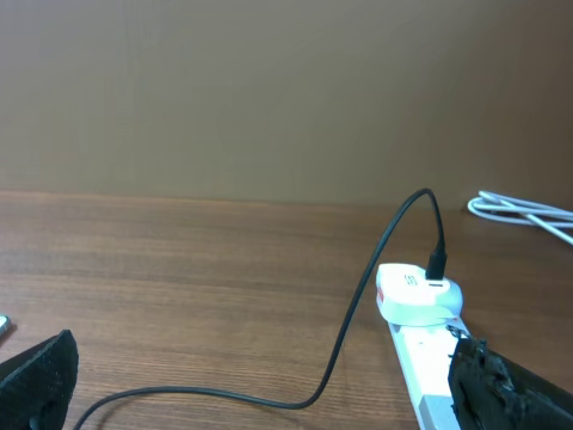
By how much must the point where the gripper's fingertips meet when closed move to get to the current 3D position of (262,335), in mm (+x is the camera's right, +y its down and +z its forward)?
(-17, 77, 264)

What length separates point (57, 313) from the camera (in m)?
0.37

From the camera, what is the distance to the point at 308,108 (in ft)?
1.89

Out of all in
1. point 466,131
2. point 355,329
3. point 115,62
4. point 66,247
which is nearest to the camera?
point 355,329

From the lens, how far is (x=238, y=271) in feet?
1.48

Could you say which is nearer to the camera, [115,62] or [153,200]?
[115,62]

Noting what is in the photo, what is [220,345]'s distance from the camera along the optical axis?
0.34m

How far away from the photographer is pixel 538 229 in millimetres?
595

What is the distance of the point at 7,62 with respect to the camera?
539 millimetres

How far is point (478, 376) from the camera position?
86 mm

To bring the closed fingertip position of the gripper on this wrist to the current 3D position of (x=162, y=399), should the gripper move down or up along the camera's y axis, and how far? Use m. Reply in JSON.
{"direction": "down", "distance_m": 0.106}

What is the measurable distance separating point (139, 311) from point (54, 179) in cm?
37.5

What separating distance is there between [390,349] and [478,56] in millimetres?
428

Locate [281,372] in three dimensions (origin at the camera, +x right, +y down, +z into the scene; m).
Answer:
(-0.005, 0.130, 0.321)

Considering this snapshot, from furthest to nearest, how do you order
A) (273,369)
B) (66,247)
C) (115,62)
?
(115,62), (66,247), (273,369)

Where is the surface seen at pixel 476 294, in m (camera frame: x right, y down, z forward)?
(0.209, 0.088, 0.438)

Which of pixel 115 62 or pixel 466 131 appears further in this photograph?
pixel 466 131

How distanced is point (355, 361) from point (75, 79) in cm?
53.8

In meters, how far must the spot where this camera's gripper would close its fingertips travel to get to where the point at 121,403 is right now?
0.25

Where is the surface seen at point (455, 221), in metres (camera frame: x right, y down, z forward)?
(0.257, 0.010, 0.605)

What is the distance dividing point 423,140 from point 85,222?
1.689ft

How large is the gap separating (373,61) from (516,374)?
53.9 cm

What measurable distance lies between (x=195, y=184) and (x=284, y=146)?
0.16m

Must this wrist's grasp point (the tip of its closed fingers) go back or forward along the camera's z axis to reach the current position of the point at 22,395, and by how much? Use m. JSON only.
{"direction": "back", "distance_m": 0.024}

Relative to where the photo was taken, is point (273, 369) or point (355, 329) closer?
point (273, 369)

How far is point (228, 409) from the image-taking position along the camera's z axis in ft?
0.94

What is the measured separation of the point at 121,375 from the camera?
306 mm
